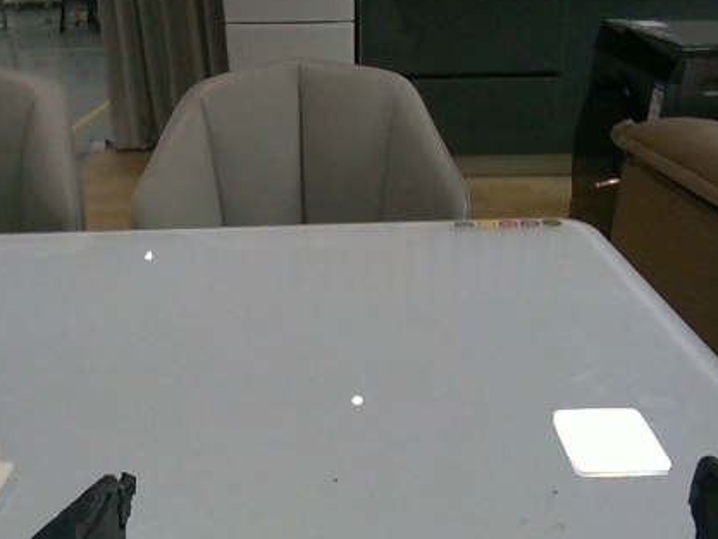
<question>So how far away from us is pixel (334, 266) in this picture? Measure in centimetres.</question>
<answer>I'd estimate 81.2 centimetres.</answer>
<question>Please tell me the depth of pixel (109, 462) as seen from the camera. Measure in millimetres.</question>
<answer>It's 485 millimetres away.</answer>
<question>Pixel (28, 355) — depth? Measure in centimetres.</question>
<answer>The depth is 62.1 centimetres.</answer>
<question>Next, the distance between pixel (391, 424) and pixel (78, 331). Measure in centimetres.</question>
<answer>approx 33.6 centimetres</answer>
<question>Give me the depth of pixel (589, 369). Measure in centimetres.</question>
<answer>I'd say 61.2 centimetres.</answer>
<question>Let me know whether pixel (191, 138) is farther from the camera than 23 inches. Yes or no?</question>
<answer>yes</answer>
